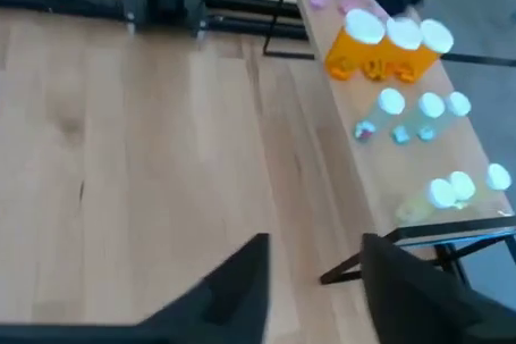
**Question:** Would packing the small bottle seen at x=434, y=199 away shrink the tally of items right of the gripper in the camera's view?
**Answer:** Yes

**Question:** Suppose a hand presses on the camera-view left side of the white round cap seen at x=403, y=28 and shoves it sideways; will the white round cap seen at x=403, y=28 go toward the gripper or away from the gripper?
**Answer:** Away from the gripper

